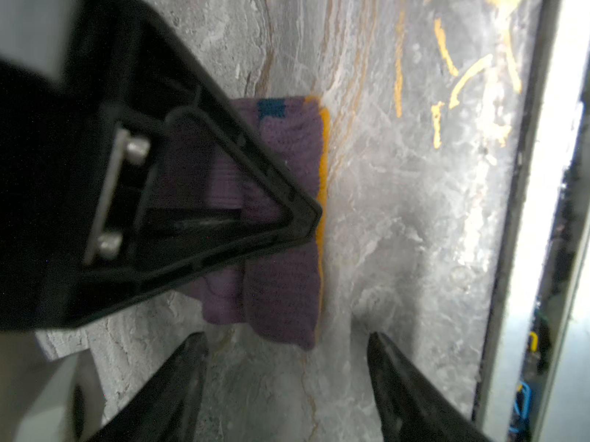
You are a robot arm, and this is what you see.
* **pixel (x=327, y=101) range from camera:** 99 mm.
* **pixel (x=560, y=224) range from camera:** 87 mm.
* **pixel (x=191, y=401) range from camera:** 80 mm.
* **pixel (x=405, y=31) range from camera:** 85 mm.
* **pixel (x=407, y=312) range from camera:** 112 mm.
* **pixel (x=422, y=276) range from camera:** 106 mm.
